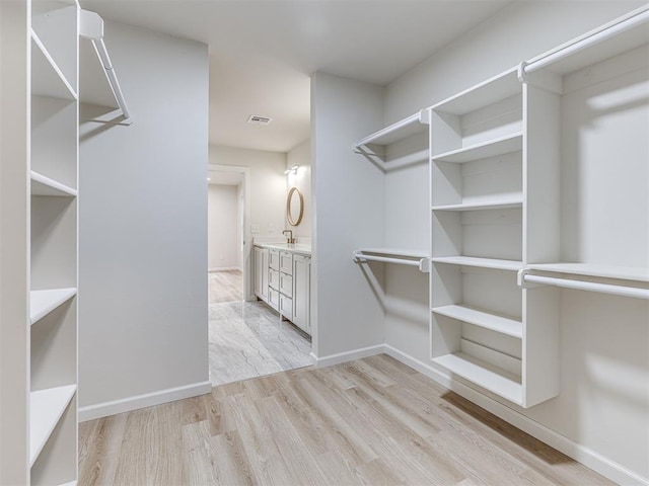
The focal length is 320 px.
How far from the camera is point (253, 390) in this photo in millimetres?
2289

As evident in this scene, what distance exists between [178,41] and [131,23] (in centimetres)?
28

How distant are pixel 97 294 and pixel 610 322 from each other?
8.95 feet

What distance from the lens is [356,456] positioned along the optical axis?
1.61 meters

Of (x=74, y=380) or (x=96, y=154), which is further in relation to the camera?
(x=96, y=154)

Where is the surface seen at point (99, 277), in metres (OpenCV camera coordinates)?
(-1.38, 0.21, 1.97)

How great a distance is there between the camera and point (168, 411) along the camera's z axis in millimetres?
2025

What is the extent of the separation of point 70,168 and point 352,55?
2.04 meters

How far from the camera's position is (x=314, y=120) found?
2.68m

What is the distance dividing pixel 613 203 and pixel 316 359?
84.6 inches

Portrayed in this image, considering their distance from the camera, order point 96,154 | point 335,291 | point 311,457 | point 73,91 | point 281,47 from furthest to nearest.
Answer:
1. point 335,291
2. point 281,47
3. point 96,154
4. point 311,457
5. point 73,91

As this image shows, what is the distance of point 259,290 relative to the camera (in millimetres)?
4973

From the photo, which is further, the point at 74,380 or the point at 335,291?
the point at 335,291

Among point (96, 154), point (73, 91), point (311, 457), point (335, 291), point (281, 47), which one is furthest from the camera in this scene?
point (335, 291)

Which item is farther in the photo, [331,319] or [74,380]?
[331,319]

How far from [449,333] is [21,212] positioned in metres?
2.17

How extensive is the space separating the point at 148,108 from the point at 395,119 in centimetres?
192

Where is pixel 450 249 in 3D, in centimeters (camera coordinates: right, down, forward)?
(83, 4, 212)

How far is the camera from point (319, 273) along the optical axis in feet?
8.80

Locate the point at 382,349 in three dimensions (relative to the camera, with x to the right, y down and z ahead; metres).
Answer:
(0.54, 0.98, 2.96)

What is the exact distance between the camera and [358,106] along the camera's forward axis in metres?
2.85

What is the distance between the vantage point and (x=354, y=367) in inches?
105

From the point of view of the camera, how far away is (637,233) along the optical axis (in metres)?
1.36
